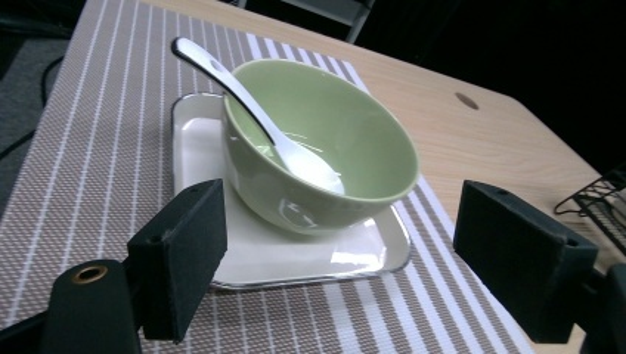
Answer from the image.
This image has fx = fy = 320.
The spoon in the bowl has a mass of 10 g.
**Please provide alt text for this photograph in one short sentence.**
A green bowl holding a white spoon rests on a white plate between two black gripper fingers.

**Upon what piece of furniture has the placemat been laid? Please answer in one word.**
Table

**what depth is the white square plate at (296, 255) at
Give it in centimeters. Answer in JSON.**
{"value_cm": 19}

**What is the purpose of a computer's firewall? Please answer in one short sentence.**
A firewall monitors network traffic and blocks connections that are not permitted.

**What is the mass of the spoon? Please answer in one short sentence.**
The mass of the spoon is 10 g.

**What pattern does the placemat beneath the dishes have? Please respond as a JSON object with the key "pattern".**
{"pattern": "stripes"}

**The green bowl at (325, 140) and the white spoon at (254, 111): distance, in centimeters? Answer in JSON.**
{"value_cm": 8}

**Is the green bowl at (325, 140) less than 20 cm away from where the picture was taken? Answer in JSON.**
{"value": false}

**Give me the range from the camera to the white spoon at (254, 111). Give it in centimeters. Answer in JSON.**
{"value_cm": 17}

